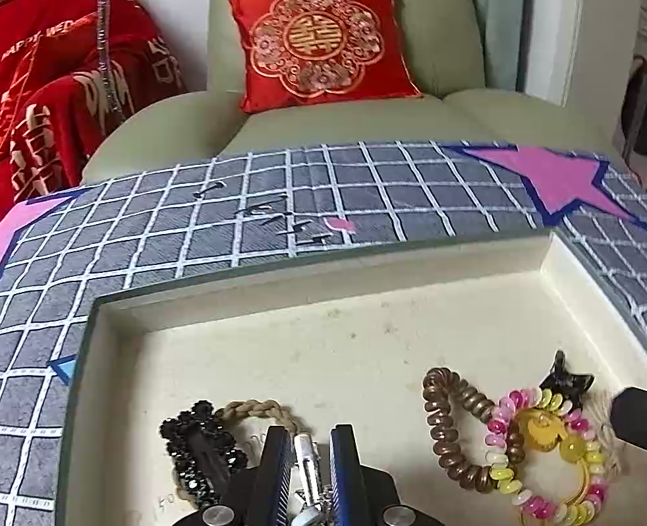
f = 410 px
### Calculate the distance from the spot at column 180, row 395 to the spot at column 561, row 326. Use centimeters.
22.6 cm

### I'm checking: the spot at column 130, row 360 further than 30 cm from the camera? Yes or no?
no

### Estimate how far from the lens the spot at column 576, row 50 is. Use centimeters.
86.6 cm

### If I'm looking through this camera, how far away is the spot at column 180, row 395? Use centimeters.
19.1 cm

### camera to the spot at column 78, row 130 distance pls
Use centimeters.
70.7 cm

